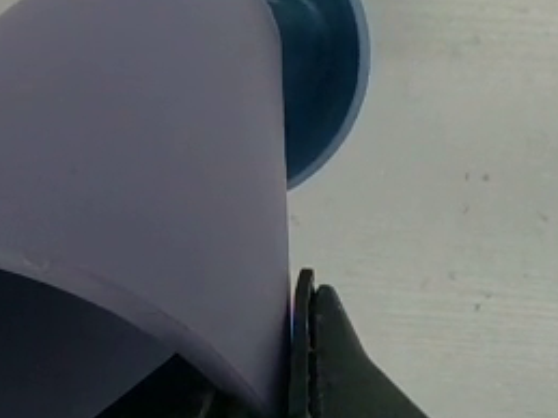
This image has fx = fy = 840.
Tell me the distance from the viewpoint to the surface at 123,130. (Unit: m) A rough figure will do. 0.12
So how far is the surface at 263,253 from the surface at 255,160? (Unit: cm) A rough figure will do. 2
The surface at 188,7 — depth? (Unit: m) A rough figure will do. 0.16
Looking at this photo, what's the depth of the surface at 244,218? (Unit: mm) 122
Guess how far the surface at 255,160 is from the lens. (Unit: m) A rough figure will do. 0.14
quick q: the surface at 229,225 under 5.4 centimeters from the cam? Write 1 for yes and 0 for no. 0
